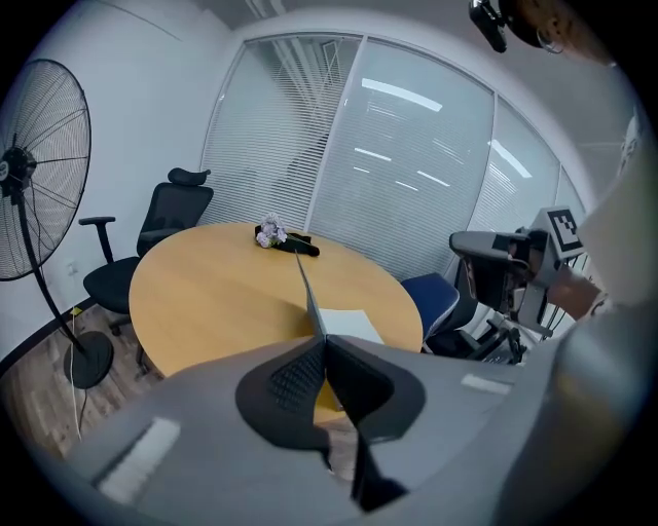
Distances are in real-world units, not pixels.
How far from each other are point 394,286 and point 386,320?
29.0 cm

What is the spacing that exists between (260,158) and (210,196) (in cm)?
44.6

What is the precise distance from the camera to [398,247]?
3.305ft

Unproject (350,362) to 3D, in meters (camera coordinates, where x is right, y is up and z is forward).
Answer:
(0.015, -0.058, 0.075)

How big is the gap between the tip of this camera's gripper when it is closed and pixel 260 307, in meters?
0.256

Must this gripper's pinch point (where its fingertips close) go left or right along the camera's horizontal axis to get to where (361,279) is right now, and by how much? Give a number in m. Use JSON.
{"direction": "right", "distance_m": 0.146}

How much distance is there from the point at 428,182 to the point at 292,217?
3.130 ft

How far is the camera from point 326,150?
87.4 cm

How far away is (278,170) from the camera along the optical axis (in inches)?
38.24

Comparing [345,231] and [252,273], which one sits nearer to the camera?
[252,273]

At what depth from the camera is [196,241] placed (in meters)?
0.480

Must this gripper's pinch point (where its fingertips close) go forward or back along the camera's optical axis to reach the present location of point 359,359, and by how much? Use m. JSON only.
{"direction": "back", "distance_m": 0.041}

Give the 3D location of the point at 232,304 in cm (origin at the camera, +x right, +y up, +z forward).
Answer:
(-19.1, -9.9, 29.3)

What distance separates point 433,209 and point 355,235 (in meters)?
0.572

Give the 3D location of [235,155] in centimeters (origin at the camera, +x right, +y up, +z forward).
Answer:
(-67.7, 79.6, 97.8)

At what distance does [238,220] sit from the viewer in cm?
113.8

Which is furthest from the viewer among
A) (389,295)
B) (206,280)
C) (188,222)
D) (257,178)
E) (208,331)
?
(257,178)

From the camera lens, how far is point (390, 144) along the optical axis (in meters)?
0.810

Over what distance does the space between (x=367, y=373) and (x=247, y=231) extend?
0.810m

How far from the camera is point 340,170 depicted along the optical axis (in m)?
0.916

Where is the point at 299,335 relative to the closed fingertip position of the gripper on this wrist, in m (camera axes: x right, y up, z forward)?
(-0.053, -0.097, 0.168)

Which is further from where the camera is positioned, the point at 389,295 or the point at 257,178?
the point at 257,178

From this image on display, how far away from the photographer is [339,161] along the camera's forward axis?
901 millimetres

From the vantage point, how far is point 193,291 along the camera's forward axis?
280 millimetres

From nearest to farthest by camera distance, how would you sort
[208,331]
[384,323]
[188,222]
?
[208,331], [384,323], [188,222]

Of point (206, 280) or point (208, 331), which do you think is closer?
point (208, 331)

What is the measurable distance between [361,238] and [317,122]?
84.9 centimetres
